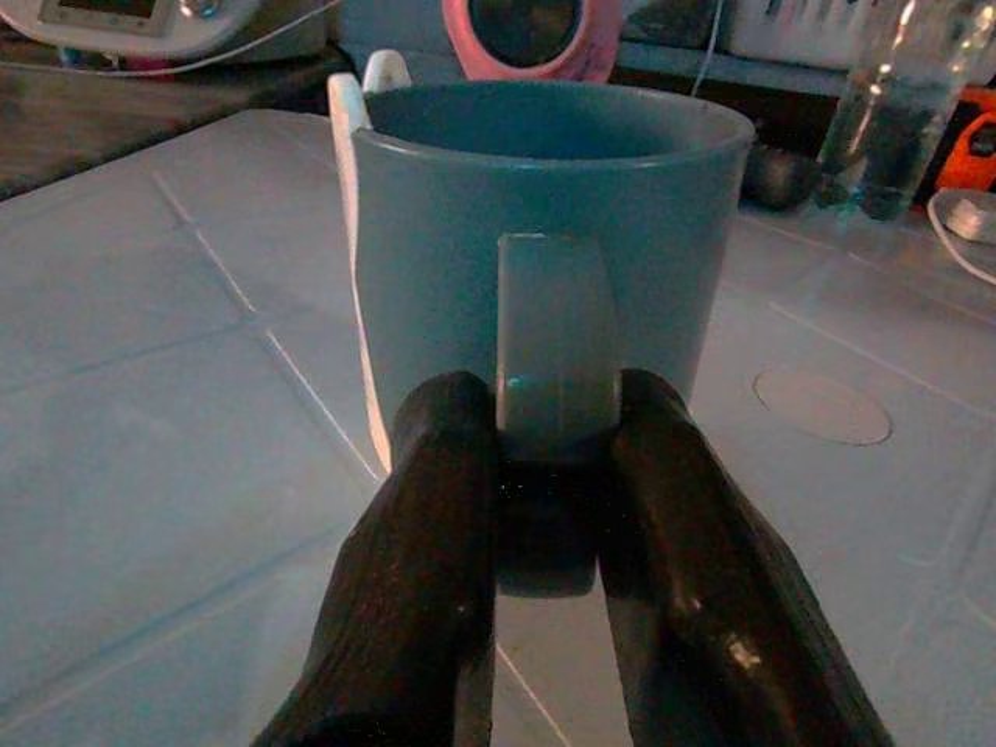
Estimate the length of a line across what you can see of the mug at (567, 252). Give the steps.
Physical size ~ 6.7 cm
Edges: (350, 260), (722, 247)
Apparent size = sqrt((722 - 350)**2 + (260 - 247)**2) = 372 px
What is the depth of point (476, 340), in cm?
10.1
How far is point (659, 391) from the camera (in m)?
0.08
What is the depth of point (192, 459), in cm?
17.0
